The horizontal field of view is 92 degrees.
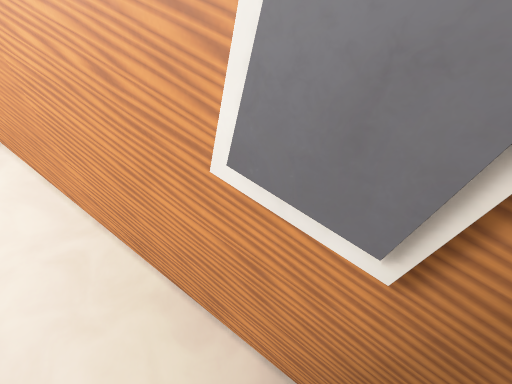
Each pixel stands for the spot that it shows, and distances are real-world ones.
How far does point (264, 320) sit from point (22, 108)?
6.564 feet

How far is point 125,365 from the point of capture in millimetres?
1363

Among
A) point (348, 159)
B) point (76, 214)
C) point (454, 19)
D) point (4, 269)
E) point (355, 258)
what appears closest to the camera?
point (454, 19)

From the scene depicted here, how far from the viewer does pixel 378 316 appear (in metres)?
0.875

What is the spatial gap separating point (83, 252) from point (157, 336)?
0.799 meters

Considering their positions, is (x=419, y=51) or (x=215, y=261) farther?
(x=215, y=261)

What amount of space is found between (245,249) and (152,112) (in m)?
0.678

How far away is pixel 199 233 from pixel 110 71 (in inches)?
30.76

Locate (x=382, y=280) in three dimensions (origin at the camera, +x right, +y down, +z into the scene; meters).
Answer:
(0.358, 0.250, 0.700)

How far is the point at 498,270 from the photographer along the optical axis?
23.41 inches

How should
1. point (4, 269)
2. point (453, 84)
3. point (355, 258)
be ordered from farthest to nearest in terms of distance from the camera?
1. point (4, 269)
2. point (355, 258)
3. point (453, 84)

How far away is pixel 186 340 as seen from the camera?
1.520 m

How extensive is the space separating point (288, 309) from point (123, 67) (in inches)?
47.99

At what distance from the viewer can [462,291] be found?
0.668m

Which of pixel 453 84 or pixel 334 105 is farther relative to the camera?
pixel 334 105

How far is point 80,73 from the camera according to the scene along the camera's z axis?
1.082m

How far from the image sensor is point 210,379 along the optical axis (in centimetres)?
141.4

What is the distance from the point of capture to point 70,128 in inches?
54.73

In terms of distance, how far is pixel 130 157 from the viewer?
1.211 m

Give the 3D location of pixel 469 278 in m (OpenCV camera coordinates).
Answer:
(0.552, 0.224, 0.640)

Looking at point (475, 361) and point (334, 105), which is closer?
point (334, 105)

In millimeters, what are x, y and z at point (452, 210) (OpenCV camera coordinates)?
(410, 39, 517)

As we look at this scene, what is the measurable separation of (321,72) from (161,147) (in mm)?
771
